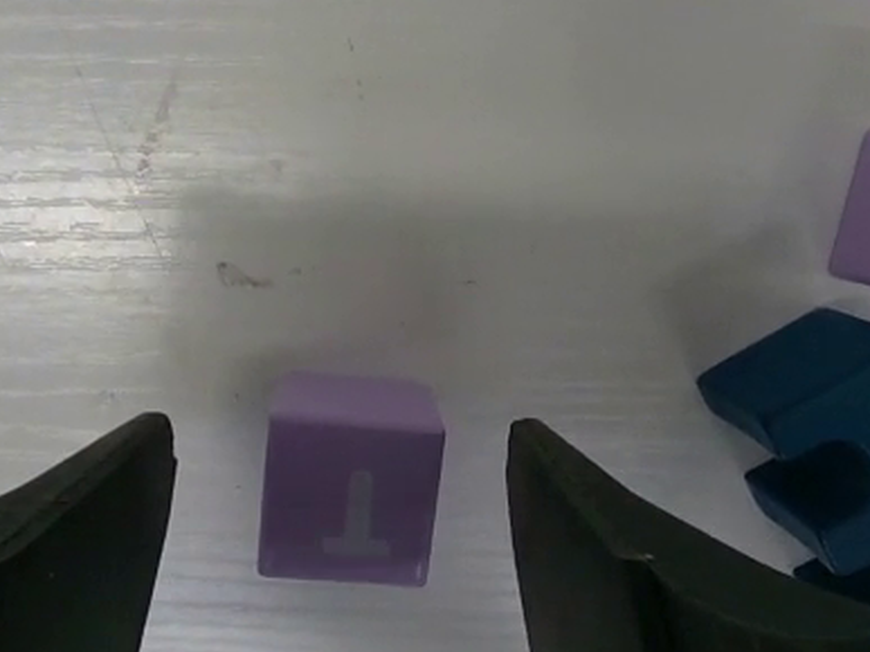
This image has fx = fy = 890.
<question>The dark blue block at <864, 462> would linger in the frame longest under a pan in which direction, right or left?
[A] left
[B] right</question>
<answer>B</answer>
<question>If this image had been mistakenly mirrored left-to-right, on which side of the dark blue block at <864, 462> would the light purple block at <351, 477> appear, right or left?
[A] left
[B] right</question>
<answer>B</answer>
